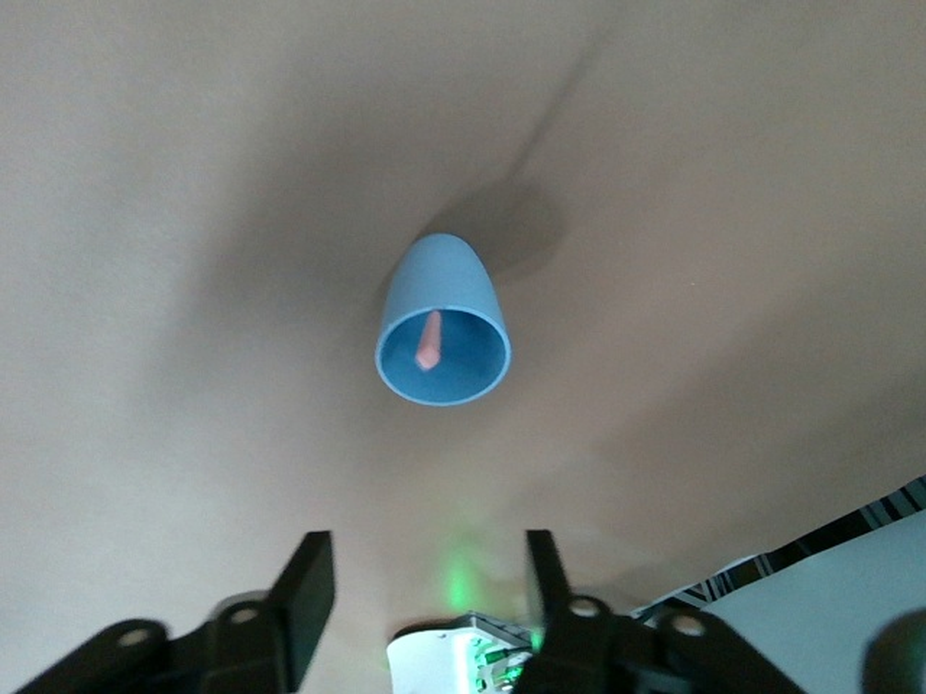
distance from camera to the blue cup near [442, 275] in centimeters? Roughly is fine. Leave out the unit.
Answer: 32
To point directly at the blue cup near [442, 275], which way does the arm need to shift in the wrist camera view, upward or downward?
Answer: up
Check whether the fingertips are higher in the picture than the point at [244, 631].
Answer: yes
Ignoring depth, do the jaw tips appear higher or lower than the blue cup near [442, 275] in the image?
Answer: lower
